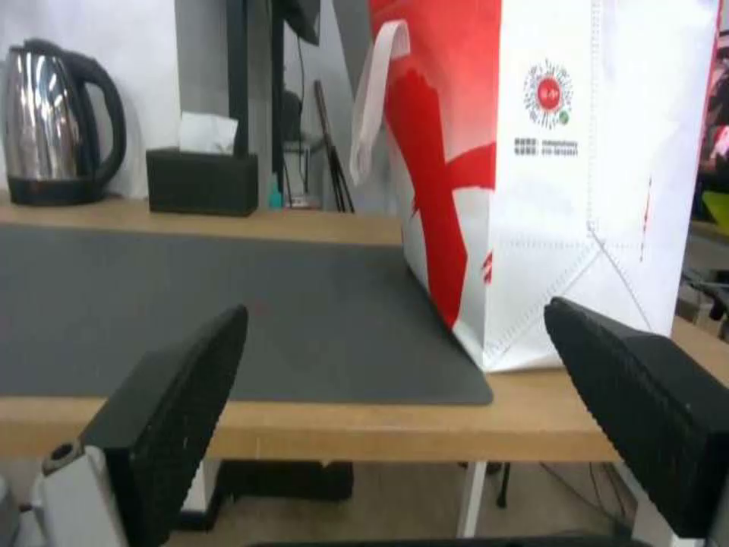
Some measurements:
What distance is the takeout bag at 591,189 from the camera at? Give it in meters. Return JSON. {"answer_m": 0.314}
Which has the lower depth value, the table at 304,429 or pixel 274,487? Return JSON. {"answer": "table at 304,429"}
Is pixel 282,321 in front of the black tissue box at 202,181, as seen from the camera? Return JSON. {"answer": true}
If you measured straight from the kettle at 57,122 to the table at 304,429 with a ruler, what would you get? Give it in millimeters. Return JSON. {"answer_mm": 769}
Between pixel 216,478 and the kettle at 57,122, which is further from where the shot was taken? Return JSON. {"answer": "pixel 216,478"}
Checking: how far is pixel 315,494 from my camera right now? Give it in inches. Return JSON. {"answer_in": 48.0}
